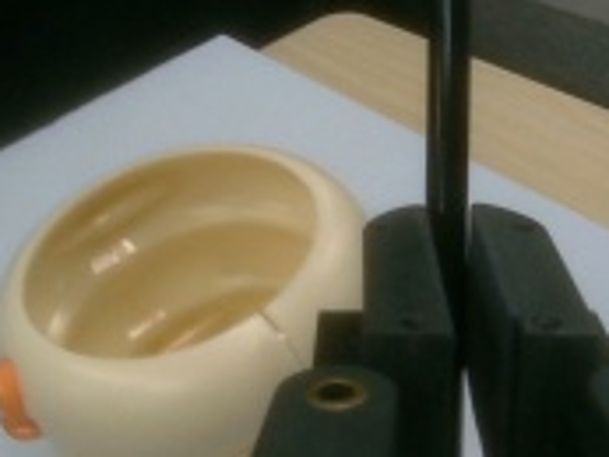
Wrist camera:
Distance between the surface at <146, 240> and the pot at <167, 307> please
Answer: 2.5 centimetres
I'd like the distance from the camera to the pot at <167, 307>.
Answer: 25.8 centimetres
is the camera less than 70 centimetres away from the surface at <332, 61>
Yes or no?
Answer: yes
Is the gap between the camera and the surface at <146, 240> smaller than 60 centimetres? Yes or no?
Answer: yes
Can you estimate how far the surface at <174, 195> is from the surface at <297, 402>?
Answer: 18.2 centimetres
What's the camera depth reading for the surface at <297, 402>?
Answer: 6.9 centimetres
